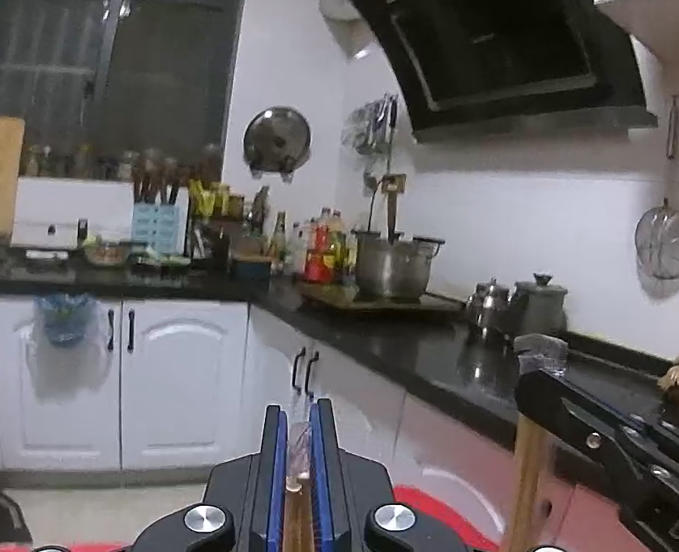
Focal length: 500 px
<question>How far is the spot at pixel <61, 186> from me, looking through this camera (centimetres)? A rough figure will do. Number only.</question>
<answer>176</answer>
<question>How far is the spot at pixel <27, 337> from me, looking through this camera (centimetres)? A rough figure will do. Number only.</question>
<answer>128</answer>
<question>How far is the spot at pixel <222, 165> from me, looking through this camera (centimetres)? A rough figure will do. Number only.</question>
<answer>208</answer>
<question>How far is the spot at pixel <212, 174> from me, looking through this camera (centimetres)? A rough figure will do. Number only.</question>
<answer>206</answer>
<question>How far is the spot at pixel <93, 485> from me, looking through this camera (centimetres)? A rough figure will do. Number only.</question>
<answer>144</answer>
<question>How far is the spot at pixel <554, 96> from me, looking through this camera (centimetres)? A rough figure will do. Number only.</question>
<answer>113</answer>
